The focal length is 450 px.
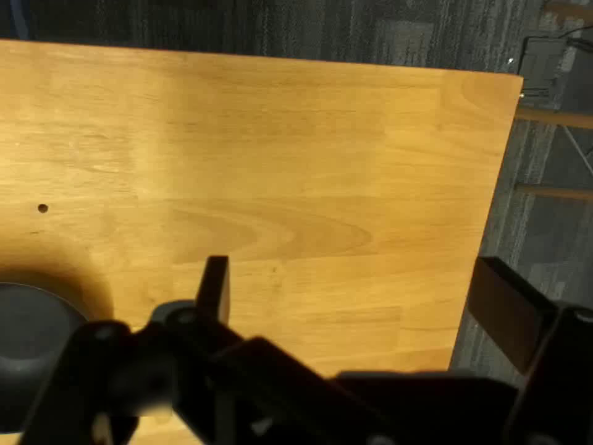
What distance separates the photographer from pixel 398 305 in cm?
60.3

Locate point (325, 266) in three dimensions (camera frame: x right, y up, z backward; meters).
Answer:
(0.034, -0.052, -0.548)

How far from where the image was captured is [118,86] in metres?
0.409

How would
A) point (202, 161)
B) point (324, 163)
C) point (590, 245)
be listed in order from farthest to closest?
point (590, 245), point (324, 163), point (202, 161)

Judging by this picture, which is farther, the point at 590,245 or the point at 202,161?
the point at 590,245

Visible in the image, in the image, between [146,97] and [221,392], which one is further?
[146,97]

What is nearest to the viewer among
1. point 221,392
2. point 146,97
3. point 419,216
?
point 221,392

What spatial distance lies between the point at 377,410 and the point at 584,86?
183.0 cm

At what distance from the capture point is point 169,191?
18.04 inches

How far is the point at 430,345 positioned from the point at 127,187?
1.507ft

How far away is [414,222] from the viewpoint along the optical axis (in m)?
0.563

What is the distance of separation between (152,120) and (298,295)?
26.5 centimetres

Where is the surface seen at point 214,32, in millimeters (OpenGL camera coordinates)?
(-214, 493, -1166)

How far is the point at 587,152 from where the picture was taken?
66.08 inches

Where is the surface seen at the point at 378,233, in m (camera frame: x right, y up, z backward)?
(0.099, -0.014, -0.554)

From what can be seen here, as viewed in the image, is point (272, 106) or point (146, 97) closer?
point (146, 97)

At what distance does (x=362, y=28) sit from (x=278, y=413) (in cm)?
134.6

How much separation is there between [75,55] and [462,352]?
181.7cm

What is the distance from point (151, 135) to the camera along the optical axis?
434 millimetres

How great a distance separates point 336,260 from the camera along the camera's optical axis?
550mm

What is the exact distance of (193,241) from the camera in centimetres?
48.5

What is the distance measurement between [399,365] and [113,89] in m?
0.506

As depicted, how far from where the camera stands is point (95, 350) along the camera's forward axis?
9.8 cm
